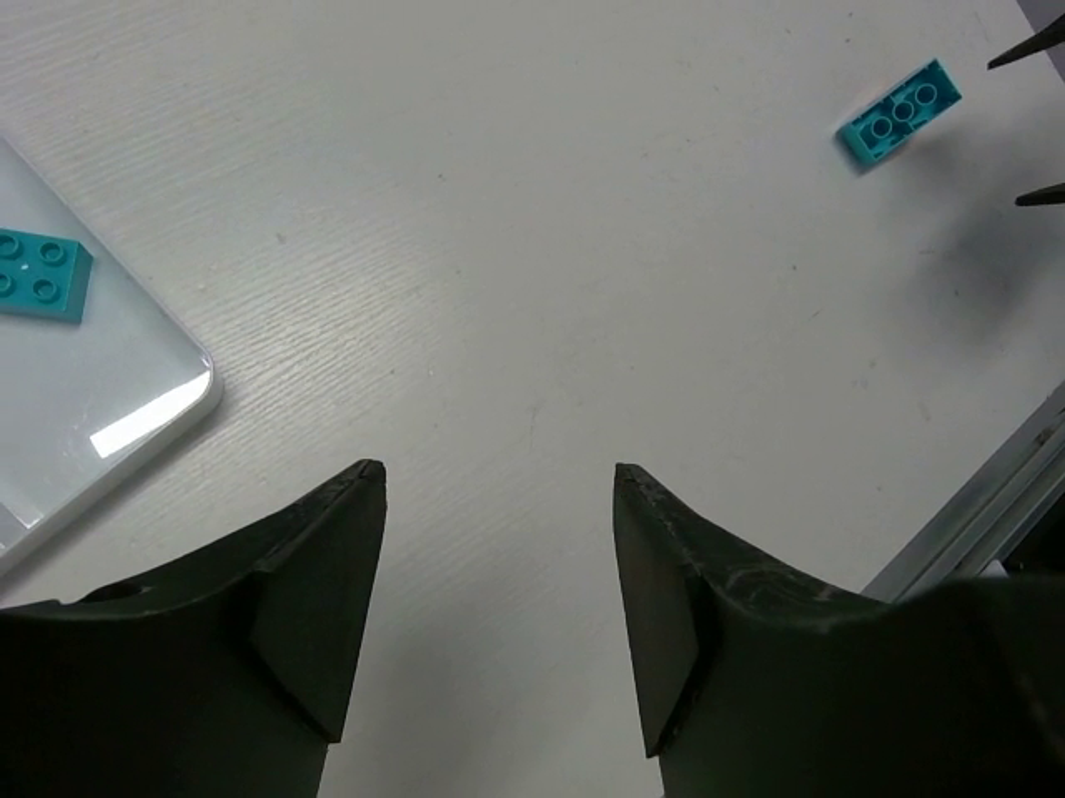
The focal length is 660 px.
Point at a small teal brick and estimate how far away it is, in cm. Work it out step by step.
Position in the image: (45, 270)
Opposite edges: (36, 314), (47, 237)
Span in the image = sqrt((47 - 36)^2 + (314 - 237)^2) = 78 px
Physical span ≈ 3.3 cm
Distance = focal length * physical span / span in the image = 660 * 3.3 / 78 = 27.9 cm
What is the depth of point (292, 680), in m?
0.09
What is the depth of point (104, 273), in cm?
29.3
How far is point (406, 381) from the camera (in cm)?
33.1
